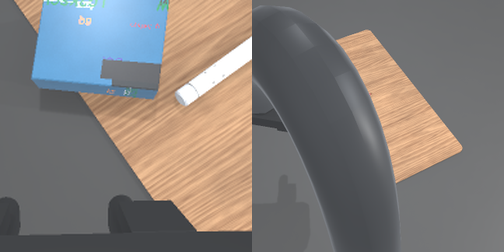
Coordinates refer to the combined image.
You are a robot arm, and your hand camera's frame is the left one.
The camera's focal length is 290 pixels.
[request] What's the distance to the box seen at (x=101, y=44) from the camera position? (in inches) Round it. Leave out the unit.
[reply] 8
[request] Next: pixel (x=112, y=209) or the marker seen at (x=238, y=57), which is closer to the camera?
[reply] pixel (x=112, y=209)
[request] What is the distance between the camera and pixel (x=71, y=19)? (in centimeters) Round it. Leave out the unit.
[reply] 21
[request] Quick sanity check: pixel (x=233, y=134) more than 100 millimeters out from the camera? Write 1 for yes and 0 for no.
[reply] 1
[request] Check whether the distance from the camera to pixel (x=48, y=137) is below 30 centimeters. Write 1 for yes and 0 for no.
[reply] 1
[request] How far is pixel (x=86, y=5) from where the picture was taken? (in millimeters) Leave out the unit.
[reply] 216
